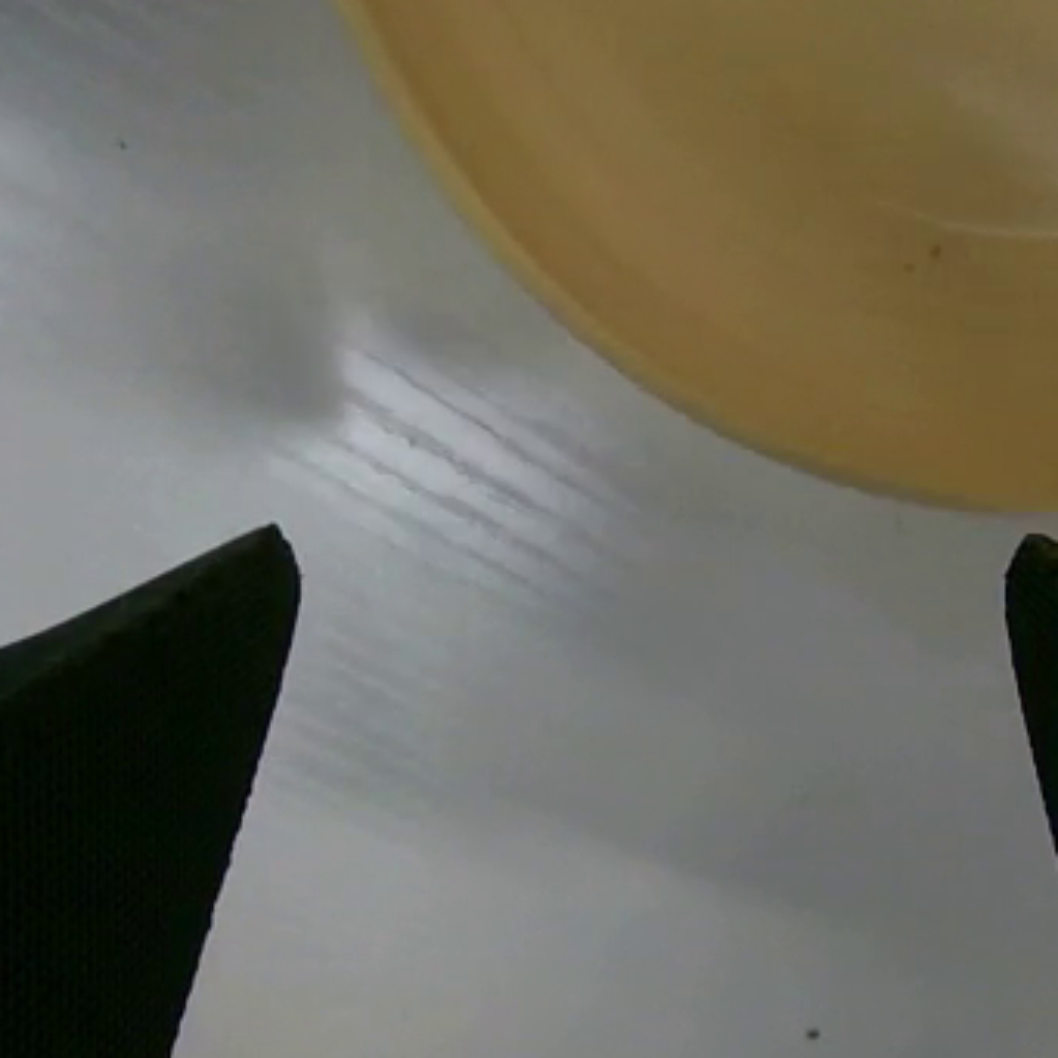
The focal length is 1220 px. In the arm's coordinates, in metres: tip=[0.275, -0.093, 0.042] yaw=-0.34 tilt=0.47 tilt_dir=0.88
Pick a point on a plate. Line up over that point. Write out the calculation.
Plate: pixel (1056, 88)
Where the gripper would land: (620, 452)
Gap right in the picture ~ 0.059 m
Gap up in the picture ~ 0.049 m
Picture right, in the arm's axes = (cos(yaw), sin(yaw)) = (cos(-0.34), sin(-0.34)) = (0.943, -0.333)
Picture up, in the arm's axes = (-sin(yaw), cos(yaw)) = (0.333, 0.943)
Move = gap right * picture right + gap up * picture up = 0.059 * (0.943, -0.333) + 0.049 * (0.333, 0.943) = (0.072, 0.027) m
New position = tip + move = (0.275, -0.093) + (0.072, 0.027) = (0.347, -0.066) m
Length of the move = sqrt(0.072**2 + 0.027**2) = 0.077 m
Already lined up (within 0.02 m)? 0.077 >= 0.02, so no
